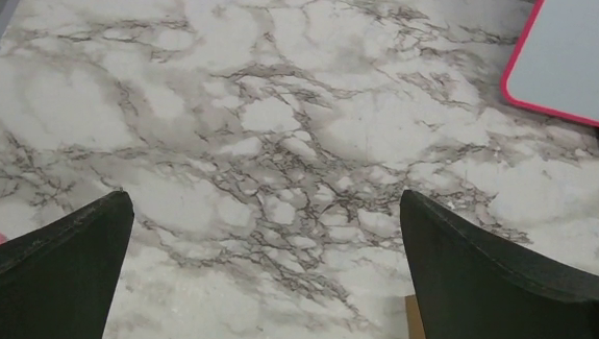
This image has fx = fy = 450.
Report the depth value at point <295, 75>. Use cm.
46.8

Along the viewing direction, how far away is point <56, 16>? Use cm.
42.9

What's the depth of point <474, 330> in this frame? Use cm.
9.5

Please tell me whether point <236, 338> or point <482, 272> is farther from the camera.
point <236, 338>

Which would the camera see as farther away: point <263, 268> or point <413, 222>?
point <263, 268>

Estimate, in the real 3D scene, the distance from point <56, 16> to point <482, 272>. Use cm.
47.0

